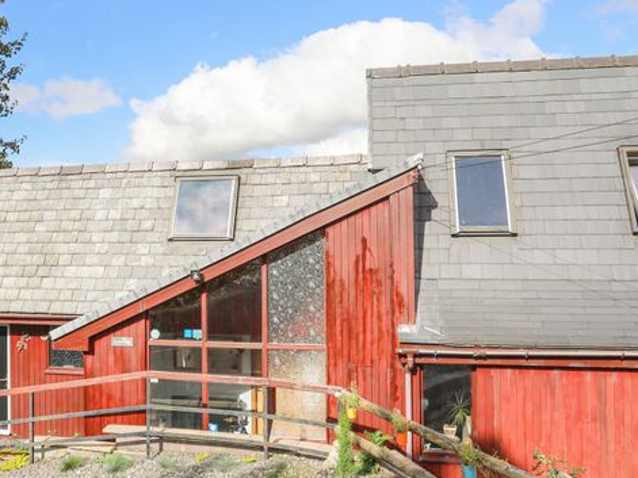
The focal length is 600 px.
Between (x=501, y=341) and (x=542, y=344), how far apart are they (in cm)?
51

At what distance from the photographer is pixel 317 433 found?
921cm

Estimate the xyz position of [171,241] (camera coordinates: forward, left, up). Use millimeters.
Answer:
(11715, 2964, -56)

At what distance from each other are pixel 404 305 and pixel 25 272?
7.55m

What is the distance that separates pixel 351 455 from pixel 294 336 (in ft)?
6.77

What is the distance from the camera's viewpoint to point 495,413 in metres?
8.78

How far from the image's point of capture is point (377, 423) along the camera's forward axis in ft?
30.3

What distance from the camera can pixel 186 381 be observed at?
374 inches

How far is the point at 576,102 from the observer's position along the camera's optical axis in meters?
11.8

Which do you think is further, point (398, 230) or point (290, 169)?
point (290, 169)

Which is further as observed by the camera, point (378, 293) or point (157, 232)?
point (157, 232)

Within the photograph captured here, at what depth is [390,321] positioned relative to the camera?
31.2ft

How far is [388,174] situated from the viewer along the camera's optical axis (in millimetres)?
9463

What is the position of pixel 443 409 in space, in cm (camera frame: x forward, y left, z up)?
(987, -192, -267)

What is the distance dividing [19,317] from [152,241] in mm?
2952

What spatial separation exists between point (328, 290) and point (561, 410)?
3.56m

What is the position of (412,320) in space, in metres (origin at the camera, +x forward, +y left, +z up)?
(9.48, -1.40, -1.23)

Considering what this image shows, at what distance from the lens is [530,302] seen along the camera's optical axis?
9.55m

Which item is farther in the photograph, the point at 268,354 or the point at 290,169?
the point at 290,169

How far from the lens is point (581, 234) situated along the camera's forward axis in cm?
1057

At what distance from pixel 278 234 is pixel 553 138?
18.5 ft
